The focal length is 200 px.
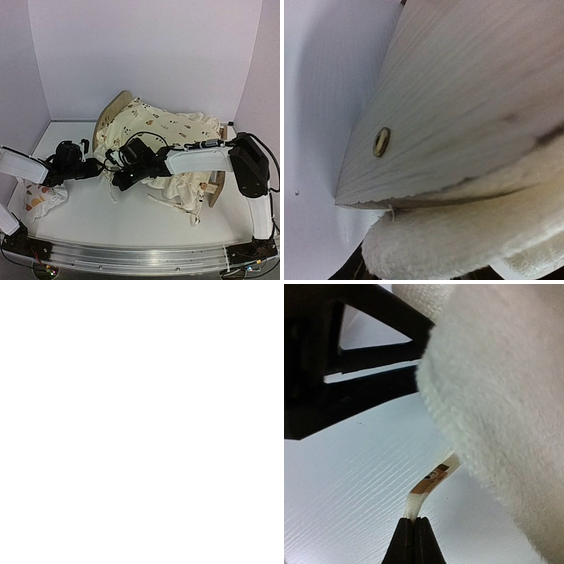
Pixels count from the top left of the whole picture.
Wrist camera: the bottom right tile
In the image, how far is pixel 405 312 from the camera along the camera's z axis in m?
0.070

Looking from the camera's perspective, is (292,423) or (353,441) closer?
(292,423)

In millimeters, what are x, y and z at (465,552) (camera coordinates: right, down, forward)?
(35, 106, 141)

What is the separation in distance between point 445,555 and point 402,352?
0.523 feet

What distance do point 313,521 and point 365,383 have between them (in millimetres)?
185

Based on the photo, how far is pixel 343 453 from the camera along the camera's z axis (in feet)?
0.617

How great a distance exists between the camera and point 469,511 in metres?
0.150

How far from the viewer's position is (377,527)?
0.533 ft

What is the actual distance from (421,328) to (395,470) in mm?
126

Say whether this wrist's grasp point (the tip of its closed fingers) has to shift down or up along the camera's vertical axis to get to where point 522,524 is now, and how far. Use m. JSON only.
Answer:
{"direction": "down", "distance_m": 0.030}

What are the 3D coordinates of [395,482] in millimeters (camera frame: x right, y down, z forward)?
(-25, 51, 169)

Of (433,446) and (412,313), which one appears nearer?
(412,313)

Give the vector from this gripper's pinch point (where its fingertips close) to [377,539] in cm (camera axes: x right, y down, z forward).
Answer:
(-3.8, 5.3, 6.6)

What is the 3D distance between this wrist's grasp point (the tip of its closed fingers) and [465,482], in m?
0.074

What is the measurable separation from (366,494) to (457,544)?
3.61 inches

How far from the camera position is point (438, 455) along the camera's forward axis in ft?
0.548

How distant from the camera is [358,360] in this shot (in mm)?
108

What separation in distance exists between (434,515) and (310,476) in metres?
0.140

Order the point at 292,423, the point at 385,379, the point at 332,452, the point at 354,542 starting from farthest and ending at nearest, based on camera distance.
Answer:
the point at 332,452, the point at 354,542, the point at 385,379, the point at 292,423

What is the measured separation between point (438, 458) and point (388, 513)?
67 mm

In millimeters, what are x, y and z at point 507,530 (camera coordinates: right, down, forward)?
(69, 87, 138)

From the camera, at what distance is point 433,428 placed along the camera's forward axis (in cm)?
17.4

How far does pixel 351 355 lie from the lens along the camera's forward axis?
4.16 inches

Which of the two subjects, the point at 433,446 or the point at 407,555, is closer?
the point at 407,555

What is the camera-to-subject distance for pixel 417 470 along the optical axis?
6.61 inches

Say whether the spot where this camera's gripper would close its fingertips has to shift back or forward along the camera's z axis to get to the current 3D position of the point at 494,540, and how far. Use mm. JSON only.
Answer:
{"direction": "forward", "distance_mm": 45}

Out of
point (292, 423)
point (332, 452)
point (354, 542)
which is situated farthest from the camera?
point (332, 452)
